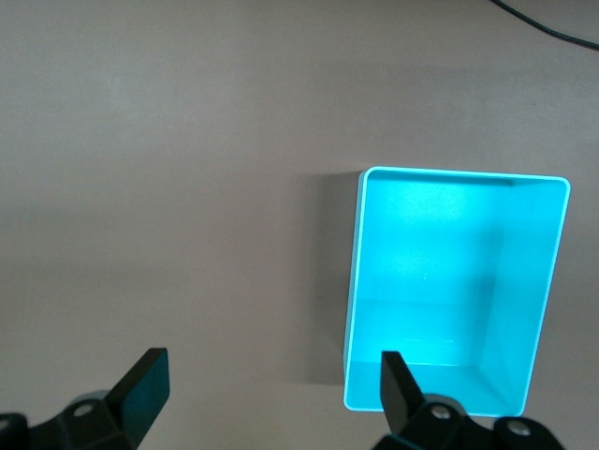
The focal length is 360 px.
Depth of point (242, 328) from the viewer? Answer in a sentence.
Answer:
I'd say 53.4 cm.
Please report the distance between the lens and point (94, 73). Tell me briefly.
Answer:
Close to 46.6 cm.
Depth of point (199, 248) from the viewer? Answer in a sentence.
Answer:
Its depth is about 51.1 cm.
